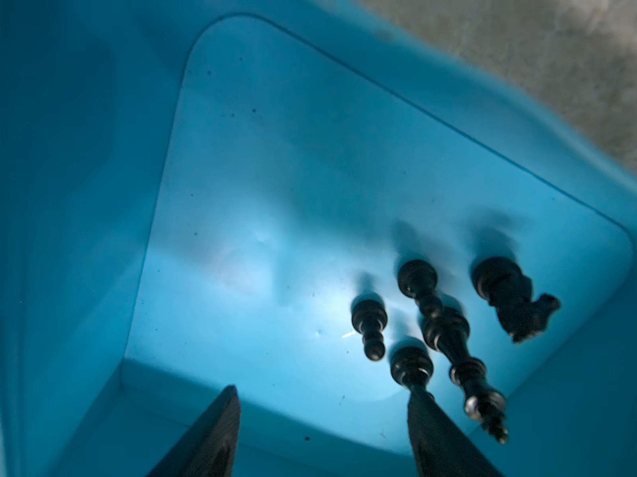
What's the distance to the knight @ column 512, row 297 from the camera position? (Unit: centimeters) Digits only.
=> 9.2
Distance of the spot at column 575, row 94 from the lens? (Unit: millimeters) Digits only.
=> 88
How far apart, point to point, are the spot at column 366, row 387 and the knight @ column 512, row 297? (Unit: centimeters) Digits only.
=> 8.1
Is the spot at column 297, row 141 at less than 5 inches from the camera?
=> yes
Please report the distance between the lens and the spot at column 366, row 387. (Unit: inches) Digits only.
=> 5.3
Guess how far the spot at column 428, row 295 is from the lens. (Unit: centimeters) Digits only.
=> 9.4
